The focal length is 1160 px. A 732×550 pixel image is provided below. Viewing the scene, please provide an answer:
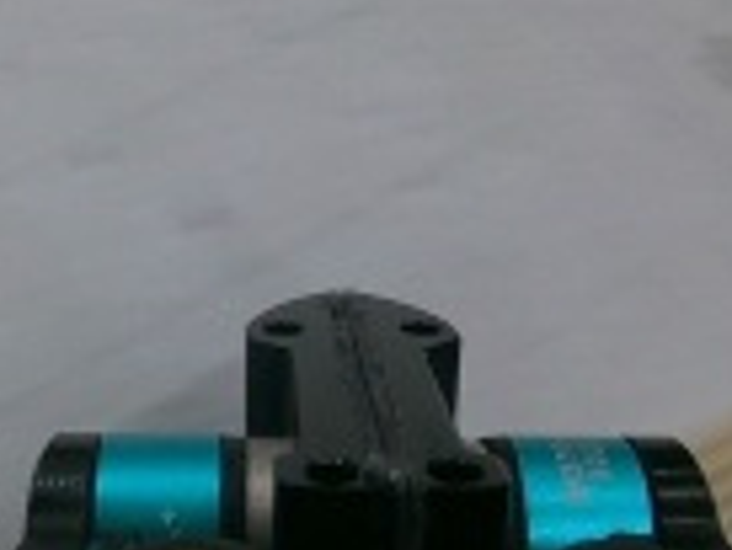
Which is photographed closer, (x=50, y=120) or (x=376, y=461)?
(x=376, y=461)

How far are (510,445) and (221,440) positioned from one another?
0.067 ft

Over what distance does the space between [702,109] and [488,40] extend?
1.10 inches

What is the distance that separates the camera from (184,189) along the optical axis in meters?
0.128

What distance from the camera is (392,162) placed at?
136 mm

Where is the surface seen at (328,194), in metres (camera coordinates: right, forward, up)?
(-0.005, 0.132, 0.009)

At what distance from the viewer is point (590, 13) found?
6.17 inches

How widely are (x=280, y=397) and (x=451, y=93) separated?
0.065 m

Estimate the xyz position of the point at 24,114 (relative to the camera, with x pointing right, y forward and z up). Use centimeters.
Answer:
(-3.9, 12.9, 1.8)

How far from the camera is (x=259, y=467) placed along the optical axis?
79mm

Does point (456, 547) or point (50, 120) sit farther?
point (50, 120)

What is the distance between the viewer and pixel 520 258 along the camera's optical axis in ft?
0.436

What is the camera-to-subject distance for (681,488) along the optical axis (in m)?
0.081

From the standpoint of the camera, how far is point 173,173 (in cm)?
12.9

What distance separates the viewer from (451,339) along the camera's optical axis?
9.2cm

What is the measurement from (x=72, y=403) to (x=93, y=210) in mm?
23

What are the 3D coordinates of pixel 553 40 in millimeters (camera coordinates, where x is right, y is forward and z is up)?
(23, 153, 30)

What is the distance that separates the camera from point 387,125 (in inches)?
5.49
